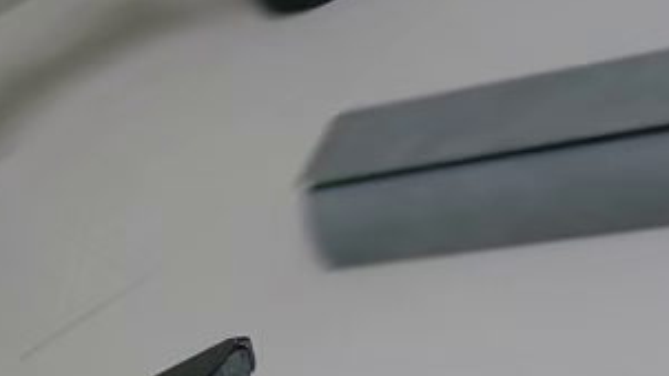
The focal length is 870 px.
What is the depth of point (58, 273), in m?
0.33
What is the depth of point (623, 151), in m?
0.23
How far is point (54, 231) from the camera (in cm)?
35.9
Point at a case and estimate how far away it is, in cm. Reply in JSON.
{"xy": [579, 169], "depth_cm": 23.7}
